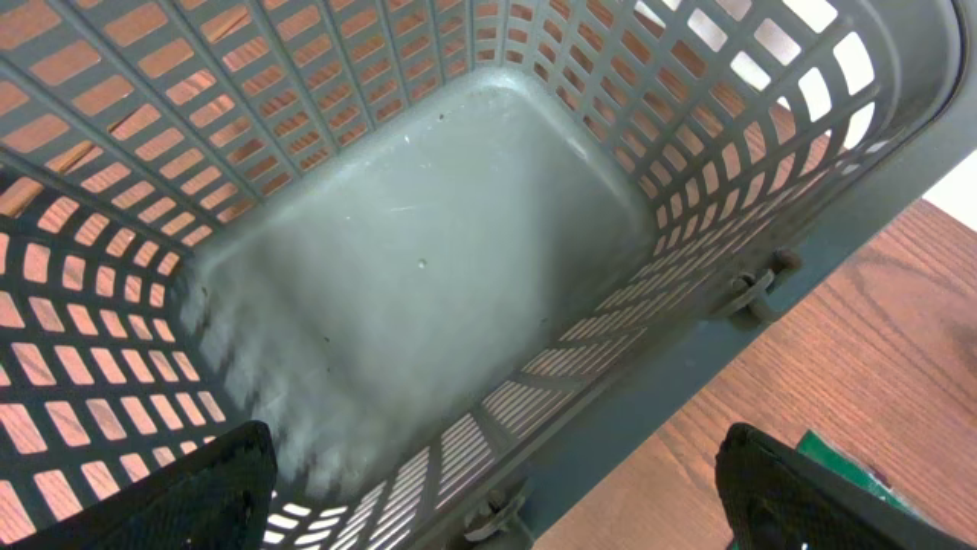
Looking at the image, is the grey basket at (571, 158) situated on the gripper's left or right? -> Right.
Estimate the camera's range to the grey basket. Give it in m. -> Roughly 0.426 m.
